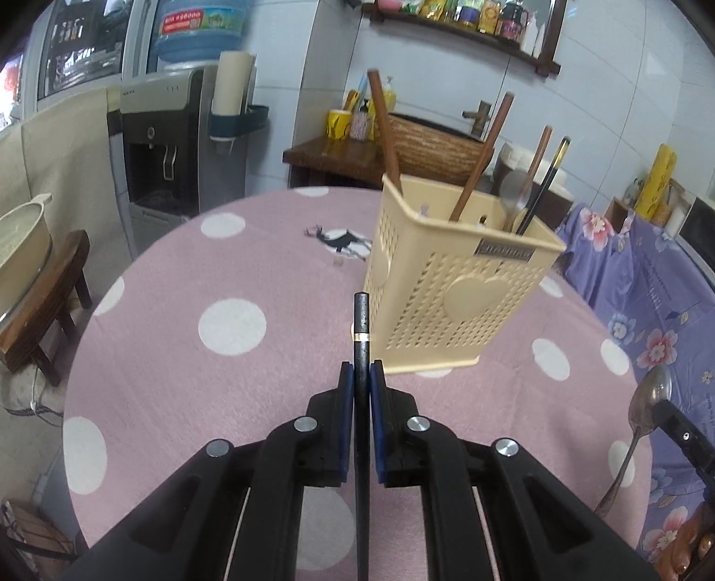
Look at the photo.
Question: In terms of distance to the camera, which is greater: the point at <488, 204> or the point at <184, 87>?
A: the point at <184, 87>
B: the point at <488, 204>
Answer: A

Question: is the point at <496, 447> behind the point at <535, 100> depth-wise
A: Yes
B: No
Answer: B

Question: does the point at <580, 135> sit further than 50 cm away from the lens
A: No
B: Yes
Answer: B

Question: Could you estimate how far the point at <288, 415> is from the camera?
A: 20 cm
B: 38 cm
Answer: A

Question: please estimate depth for the point at <450, 462>
A: 6 cm
B: 9 cm
Answer: A

Question: Please determine how far apart the point at <450, 462> and the point at <288, 415> are.
A: 11 cm
B: 17 cm
Answer: B

